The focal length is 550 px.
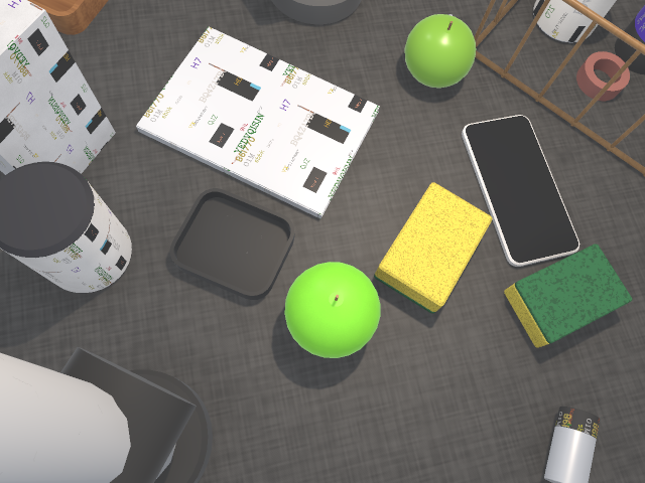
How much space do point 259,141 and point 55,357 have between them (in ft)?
0.857

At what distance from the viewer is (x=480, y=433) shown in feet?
1.544

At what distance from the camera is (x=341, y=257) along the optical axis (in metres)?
0.517

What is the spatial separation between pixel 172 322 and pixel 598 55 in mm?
522

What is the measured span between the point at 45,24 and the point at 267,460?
1.207ft

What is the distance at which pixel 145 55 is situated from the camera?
577 mm

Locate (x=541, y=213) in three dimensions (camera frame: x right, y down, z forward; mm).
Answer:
(217, -27, 534)

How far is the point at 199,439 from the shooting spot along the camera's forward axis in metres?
0.425

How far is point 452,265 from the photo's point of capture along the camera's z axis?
1.587ft

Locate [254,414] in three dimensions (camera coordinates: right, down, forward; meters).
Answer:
(-0.057, 0.145, 0.467)

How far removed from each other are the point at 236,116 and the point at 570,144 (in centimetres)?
34.9

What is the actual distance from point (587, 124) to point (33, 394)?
567mm

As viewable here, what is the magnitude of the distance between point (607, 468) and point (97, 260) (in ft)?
1.511

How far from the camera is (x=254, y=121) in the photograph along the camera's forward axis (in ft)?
1.796

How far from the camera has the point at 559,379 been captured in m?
0.489

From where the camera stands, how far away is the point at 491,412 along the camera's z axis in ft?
1.564

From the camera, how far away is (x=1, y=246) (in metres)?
0.393

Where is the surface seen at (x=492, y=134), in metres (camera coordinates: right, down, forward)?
(0.175, -0.111, 0.561)
